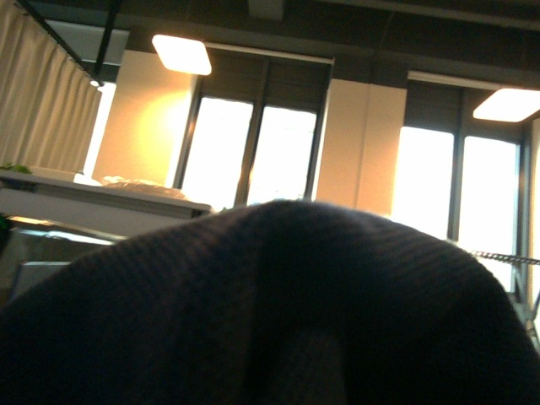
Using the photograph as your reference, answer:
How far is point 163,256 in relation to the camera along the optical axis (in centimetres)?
6.7

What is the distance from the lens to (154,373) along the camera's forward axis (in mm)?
60

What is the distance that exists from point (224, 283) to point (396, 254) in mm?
36

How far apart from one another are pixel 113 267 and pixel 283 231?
35 millimetres

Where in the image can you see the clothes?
[278,312]

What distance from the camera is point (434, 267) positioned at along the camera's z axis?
7.2 cm

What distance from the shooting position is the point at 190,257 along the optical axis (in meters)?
0.065

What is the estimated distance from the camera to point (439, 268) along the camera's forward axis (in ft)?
0.238

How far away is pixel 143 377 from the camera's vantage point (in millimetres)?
61

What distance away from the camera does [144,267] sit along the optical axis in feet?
0.218

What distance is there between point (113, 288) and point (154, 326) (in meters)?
0.012

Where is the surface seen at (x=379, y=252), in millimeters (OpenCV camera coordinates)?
(23, 10, 69)

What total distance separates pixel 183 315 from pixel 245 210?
0.023m

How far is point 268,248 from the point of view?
0.218ft

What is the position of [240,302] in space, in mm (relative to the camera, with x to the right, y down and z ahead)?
(-6, 18, 63)
